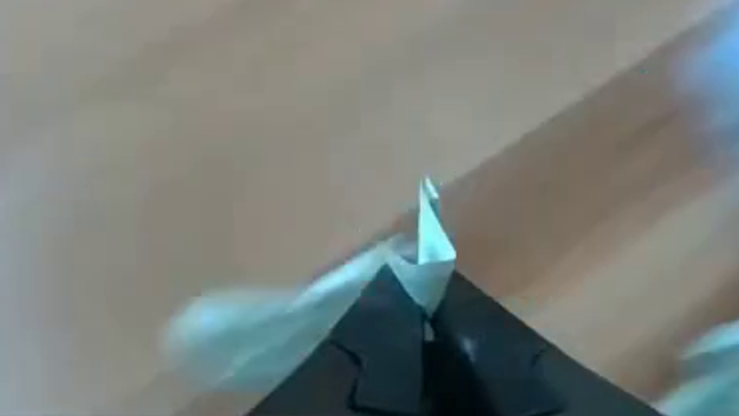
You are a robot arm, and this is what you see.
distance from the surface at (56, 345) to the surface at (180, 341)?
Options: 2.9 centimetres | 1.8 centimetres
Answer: 2.9 centimetres
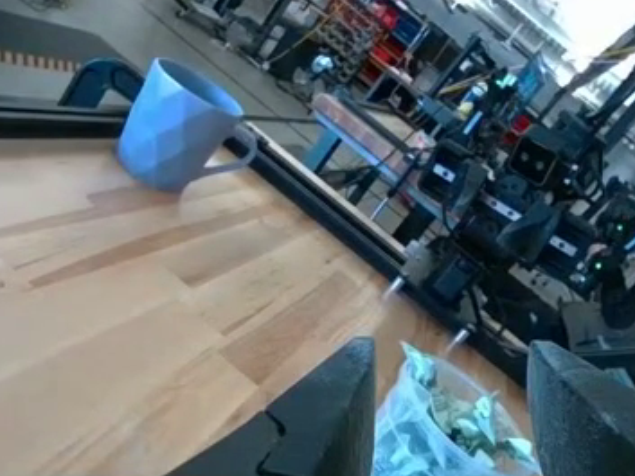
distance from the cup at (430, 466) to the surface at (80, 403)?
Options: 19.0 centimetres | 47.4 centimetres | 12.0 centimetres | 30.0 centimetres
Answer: 19.0 centimetres
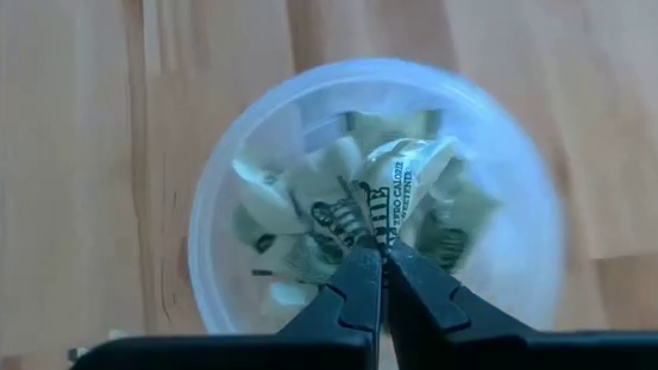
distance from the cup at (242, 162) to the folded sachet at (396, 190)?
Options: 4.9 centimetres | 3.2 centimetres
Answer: 4.9 centimetres
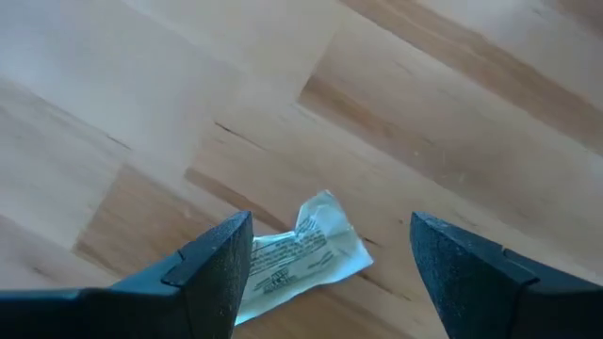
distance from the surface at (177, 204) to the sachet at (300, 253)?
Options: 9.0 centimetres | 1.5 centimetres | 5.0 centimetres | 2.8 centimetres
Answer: 5.0 centimetres
